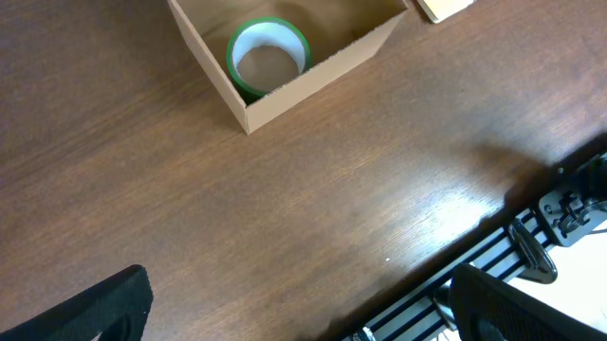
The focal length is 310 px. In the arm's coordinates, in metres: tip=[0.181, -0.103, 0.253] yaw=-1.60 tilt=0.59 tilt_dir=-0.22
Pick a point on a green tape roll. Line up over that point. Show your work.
Green tape roll: pixel (268, 31)
Spot straight below the gripper: (274, 227)
Gap right in the picture ≈ -0.010 m
Gap up in the picture ≈ 0.220 m
Picture right, in the arm's axes = (cos(yaw), sin(yaw)) = (cos(-1.60), sin(-1.60)) = (-0.029, -1.000)
Picture up, in the arm's axes = (-sin(yaw), cos(yaw)) = (1.000, -0.029)
Move = gap right × picture right + gap up × picture up = -0.010 × (-0.029, -1.000) + 0.220 × (1.000, -0.029) = (0.220, 0.004) m
Target = tip + move = (0.181, -0.103) + (0.220, 0.004) = (0.401, -0.099) m
Length of the move = √(0.220² + 0.004²) = 0.220 m
Lined up to begin with (within 0.02 m)? 0.220 ≥ 0.02, so no
